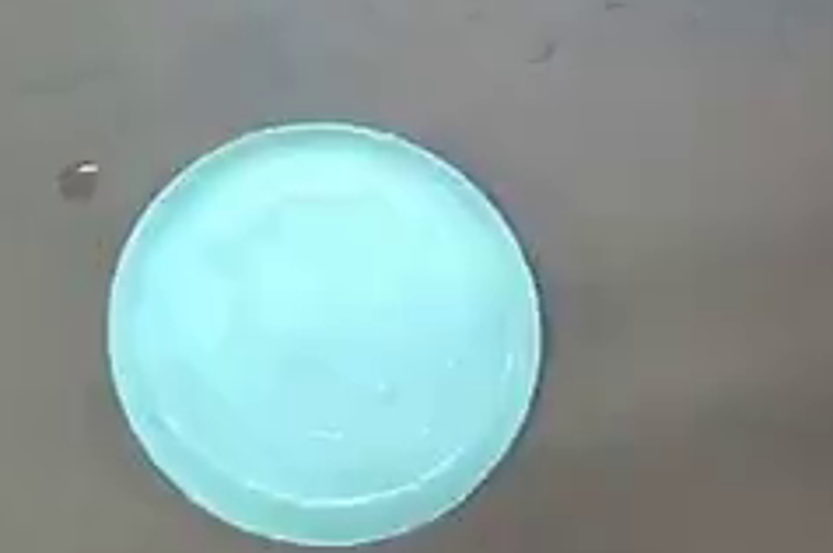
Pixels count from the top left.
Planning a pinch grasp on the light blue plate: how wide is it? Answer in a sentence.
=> The physical width of the light blue plate comes out to 183 mm.
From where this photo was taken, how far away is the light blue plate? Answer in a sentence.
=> In this image, the depth of the light blue plate is roughly 596 mm.
